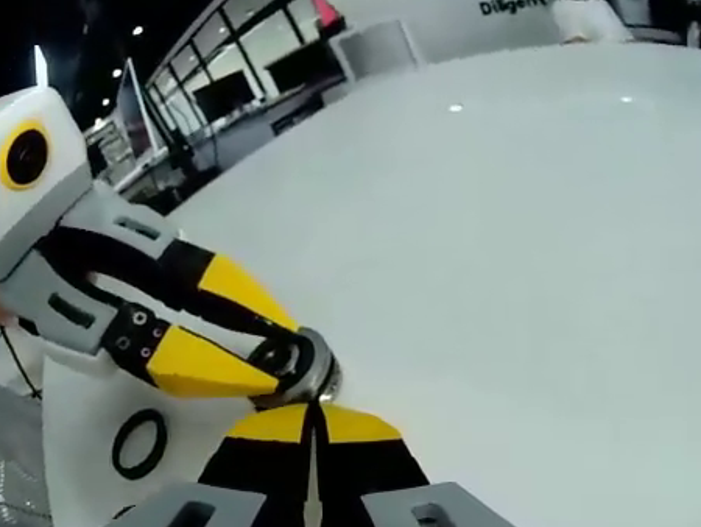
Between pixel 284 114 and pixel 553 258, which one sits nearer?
pixel 553 258

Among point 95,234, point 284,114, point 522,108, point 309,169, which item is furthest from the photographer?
point 284,114

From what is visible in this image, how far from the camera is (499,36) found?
1720 mm

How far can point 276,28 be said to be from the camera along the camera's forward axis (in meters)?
2.87

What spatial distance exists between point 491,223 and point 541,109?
0.761 ft

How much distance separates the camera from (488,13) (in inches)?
64.14

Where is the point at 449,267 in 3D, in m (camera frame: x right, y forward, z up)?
(0.054, 0.174, -0.003)

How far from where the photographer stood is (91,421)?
163 millimetres

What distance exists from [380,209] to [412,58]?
63.29 inches

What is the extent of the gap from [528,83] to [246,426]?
0.55m

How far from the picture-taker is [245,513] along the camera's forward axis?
46 mm

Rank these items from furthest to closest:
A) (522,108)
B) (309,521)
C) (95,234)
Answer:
(522,108)
(95,234)
(309,521)

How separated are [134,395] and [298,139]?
0.54m

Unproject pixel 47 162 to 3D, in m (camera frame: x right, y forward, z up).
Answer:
(-0.118, 0.083, 0.038)

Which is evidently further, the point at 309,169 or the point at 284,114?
the point at 284,114

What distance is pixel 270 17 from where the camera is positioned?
2.79m

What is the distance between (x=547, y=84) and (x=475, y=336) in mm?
441

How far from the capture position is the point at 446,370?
12.6cm

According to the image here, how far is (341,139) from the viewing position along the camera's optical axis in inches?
18.77

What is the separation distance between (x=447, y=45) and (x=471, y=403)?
245.9 cm

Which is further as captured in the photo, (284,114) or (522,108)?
(284,114)

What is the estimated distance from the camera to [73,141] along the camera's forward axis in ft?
0.31

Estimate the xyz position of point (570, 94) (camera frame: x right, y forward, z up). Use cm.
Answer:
(29.2, 31.3, 20.7)
